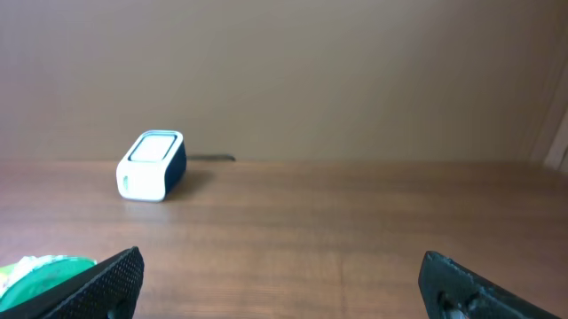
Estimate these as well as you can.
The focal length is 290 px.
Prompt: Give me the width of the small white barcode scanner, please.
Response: 11.5 centimetres

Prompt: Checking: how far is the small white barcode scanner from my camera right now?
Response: 48.0 centimetres

